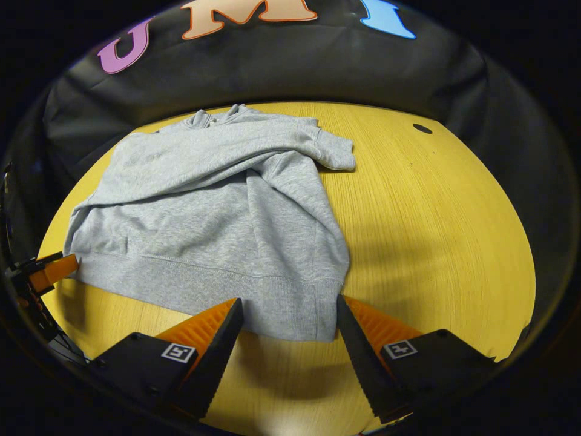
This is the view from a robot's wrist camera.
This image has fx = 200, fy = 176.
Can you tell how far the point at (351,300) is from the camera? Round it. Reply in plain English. Judging by eye, the point at (351,300) is 13 centimetres from the camera.
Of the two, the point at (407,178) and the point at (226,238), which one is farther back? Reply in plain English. In terms of distance to the camera, between the point at (407,178) and the point at (226,238) the larger belongs to the point at (407,178).
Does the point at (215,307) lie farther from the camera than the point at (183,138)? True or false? False
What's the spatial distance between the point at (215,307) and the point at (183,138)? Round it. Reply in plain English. The real-world distance between the point at (215,307) and the point at (183,138) is approximately 29 centimetres.
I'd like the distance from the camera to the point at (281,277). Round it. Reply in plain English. In camera coordinates, the point at (281,277) has a depth of 15 centimetres.
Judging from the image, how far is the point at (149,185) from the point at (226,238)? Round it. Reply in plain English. The point at (226,238) lies at a distance from the point at (149,185) of about 14 centimetres.
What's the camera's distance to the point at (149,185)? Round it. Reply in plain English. In camera coordinates, the point at (149,185) has a depth of 20 centimetres.
